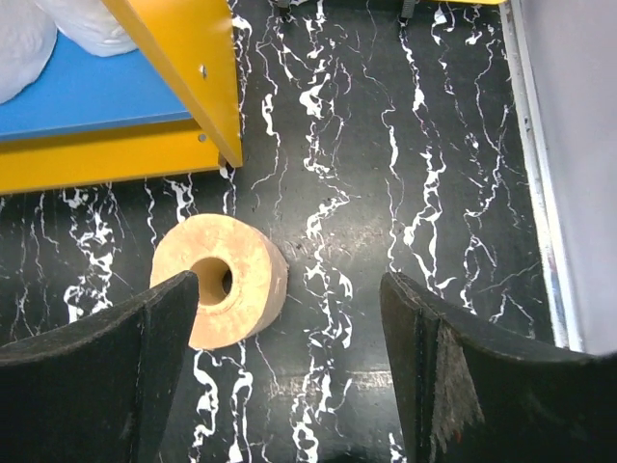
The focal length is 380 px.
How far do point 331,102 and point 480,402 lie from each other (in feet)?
1.386

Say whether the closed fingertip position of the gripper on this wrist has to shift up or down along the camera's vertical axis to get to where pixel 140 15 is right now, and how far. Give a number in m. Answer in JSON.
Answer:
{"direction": "up", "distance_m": 0.135}

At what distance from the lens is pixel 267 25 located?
0.465 m

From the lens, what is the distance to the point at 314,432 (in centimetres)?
39.7

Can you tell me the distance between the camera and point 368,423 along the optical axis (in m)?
0.395

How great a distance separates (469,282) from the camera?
1.345 ft

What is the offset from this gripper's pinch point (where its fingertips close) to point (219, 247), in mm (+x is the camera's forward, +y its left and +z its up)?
(172, 68, 6)

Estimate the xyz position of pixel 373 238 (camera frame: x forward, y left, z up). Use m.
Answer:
(0.422, -0.071, -0.004)

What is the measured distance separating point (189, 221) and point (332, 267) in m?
0.166

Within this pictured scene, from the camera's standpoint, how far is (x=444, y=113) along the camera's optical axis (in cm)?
43.7

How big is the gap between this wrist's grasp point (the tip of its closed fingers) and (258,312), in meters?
0.172

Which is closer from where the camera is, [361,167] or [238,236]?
[238,236]

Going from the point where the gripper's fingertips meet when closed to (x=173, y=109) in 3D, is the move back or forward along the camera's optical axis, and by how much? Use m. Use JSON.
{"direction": "forward", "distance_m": 0.152}

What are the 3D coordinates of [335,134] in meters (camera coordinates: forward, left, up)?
(0.441, -0.030, 0.117)

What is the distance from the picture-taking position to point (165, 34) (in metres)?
0.235

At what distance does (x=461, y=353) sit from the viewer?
0.075 meters

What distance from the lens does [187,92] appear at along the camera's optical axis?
276 mm

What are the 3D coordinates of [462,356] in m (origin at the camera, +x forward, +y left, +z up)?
(0.075, -0.031, -0.024)

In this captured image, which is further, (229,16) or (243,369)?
(229,16)

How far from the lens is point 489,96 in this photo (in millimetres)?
437

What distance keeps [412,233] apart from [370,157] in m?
0.099

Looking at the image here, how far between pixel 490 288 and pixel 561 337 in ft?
0.290

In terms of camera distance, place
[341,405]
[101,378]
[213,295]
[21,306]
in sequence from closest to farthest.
[101,378] < [213,295] < [341,405] < [21,306]

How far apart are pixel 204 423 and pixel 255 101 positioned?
1.207ft

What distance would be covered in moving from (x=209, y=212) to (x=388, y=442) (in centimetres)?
31.5

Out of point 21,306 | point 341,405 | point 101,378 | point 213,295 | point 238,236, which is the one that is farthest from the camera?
point 21,306

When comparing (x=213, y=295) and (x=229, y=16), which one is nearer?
(x=213, y=295)
